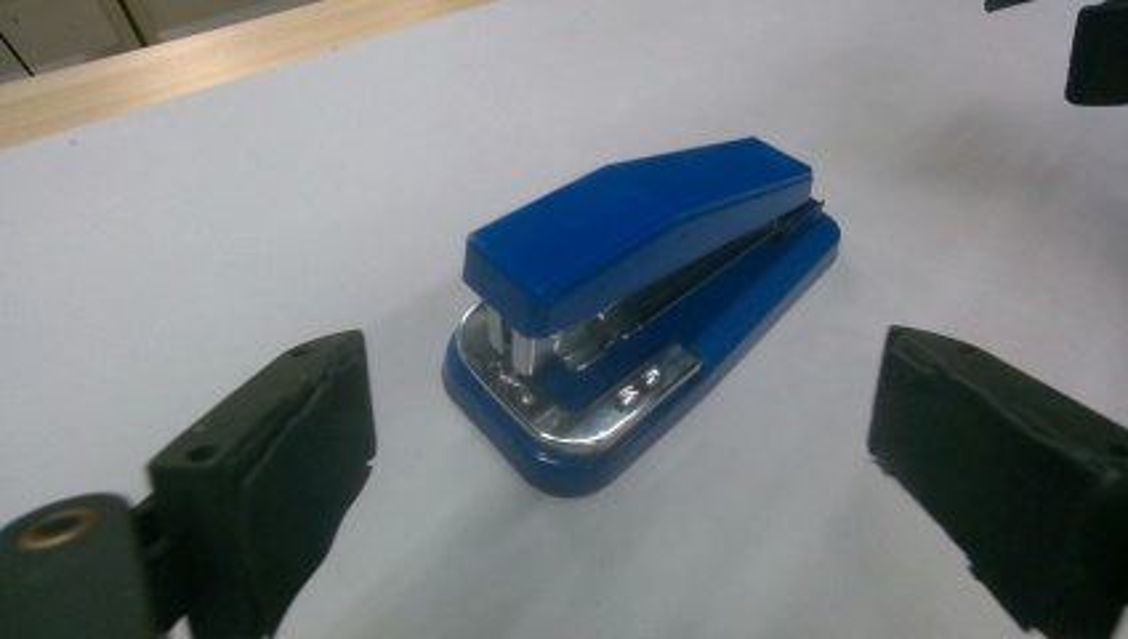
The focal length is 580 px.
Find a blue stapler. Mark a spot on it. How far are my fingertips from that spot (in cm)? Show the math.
Where the fingertips would meet: at (613, 358), depth ≈ 11.4 cm
Blue stapler: at (637, 275), depth ≈ 12.5 cm
Ahead = object depth − fingertip depth = 12.5 − 11.4 = 1.1 cm
Right of the fingertips ≈ 0.6 cm
Down from the fingertips ≈ -1.7 cm
Straight-line distance = √(ahead² + right² + down²) = √(1.1² + 0.6² + (-1.7)²) = 2.1 cm
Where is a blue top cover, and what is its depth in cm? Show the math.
Location: (653, 211)
Edge pixels: (607, 165), (661, 272)
Apparent size = √((661 − 607)² + (272 − 165)²) = 120 px
Real size ≈ 2.7 cm
Distance = focal length × real size ÷ apparent size = 580 × 2.7 ÷ 120 = 13.1 cm
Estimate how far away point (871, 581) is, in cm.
13.1
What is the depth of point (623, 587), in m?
0.127
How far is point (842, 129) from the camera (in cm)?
24.7
